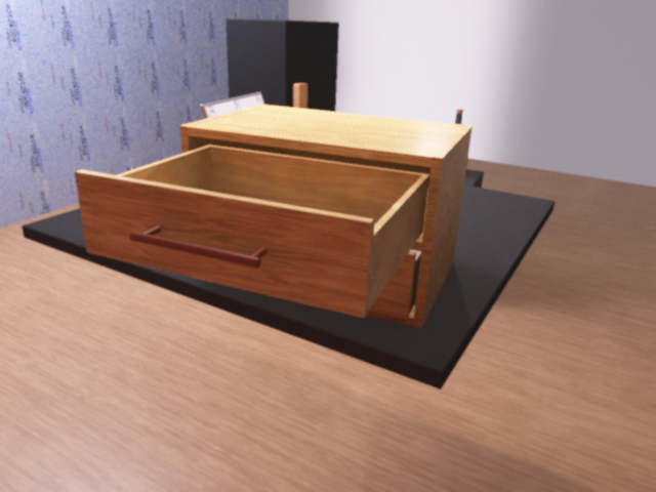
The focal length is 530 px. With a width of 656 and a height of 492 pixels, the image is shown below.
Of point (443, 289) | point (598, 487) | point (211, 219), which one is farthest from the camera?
point (598, 487)

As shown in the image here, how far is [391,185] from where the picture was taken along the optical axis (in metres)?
0.779

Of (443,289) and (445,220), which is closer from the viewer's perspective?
(445,220)

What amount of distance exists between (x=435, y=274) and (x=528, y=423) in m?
1.302

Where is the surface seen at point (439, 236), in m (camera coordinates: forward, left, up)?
(0.799, -0.167, 0.015)

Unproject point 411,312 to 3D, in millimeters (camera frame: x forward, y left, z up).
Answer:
(818, -129, -102)

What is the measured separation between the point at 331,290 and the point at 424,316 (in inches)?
11.64

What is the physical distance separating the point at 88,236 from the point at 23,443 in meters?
1.390

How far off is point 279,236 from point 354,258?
84mm

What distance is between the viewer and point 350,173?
0.797 m

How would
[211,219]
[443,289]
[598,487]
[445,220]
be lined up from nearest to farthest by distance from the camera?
1. [211,219]
2. [445,220]
3. [443,289]
4. [598,487]

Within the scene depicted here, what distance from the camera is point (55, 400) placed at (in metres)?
1.893

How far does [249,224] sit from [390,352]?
0.974 ft

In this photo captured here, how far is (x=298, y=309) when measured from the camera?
2.765 ft

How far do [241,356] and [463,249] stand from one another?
1.335 meters

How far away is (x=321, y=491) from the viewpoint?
61.72 inches

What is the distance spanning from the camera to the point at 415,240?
75.1cm

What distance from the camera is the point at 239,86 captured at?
2.611 meters

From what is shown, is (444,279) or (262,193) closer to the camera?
(262,193)

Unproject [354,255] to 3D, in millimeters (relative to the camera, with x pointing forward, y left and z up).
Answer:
(532, -26, -10)

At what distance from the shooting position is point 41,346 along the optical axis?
7.178 ft

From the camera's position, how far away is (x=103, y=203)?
2.097 feet

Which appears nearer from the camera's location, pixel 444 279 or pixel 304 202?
pixel 304 202
